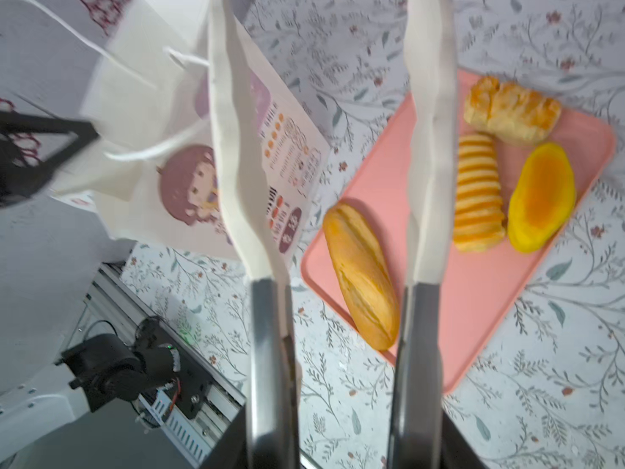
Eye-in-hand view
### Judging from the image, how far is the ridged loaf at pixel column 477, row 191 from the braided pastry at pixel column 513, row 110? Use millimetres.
about 103 millimetres

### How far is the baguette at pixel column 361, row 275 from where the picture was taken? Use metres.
about 0.360 metres

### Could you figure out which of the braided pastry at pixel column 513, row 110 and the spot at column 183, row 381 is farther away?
the spot at column 183, row 381

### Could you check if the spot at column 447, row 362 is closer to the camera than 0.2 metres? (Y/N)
N

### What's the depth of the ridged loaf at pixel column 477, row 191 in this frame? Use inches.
about 12.8 inches

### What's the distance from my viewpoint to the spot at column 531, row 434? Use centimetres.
about 28.9 centimetres

